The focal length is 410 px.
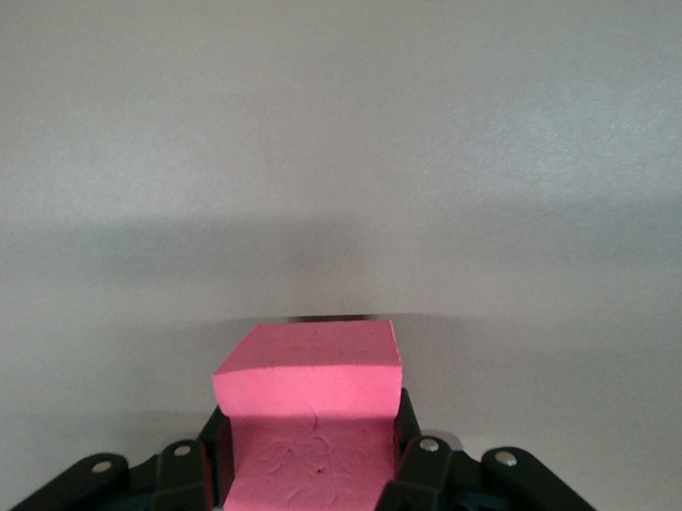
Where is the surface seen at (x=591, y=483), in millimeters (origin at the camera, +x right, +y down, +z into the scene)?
(128, 117, 210)

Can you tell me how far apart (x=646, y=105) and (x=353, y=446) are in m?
0.192

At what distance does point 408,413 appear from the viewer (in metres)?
0.135

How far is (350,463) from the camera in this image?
134mm

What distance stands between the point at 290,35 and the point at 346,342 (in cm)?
14.2

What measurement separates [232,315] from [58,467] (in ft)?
0.456

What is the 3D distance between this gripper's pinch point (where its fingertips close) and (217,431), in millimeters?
48

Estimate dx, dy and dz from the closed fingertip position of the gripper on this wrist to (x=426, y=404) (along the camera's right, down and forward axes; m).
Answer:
(0.053, 0.015, 0.046)

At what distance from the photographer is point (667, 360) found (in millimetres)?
198

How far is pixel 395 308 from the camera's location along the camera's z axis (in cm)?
20.4

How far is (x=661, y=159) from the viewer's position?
186 mm

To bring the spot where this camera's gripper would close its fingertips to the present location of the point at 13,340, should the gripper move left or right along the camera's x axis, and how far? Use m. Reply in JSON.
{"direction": "left", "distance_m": 0.169}

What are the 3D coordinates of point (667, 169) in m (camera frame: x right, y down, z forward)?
(0.148, -0.040, 0.186)

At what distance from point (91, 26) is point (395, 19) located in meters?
0.145

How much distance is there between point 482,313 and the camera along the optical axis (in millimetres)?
202

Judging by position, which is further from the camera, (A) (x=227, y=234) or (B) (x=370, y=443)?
(A) (x=227, y=234)

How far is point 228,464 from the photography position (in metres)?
0.129

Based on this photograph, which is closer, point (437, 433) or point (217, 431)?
point (217, 431)

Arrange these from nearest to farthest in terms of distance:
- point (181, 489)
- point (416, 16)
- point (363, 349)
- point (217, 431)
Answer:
point (181, 489) → point (217, 431) → point (363, 349) → point (416, 16)

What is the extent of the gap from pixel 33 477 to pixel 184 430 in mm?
96

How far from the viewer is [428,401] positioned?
0.210 metres

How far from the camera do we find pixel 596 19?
180mm

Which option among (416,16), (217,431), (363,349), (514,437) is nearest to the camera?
(217,431)

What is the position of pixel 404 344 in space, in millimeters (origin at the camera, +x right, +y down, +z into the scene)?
(31, 44, 207)

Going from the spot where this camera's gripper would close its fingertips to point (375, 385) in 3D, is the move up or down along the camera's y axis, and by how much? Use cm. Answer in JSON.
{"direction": "up", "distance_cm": 1.8}

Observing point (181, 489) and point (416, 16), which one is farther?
point (416, 16)

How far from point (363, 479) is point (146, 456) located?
0.153m
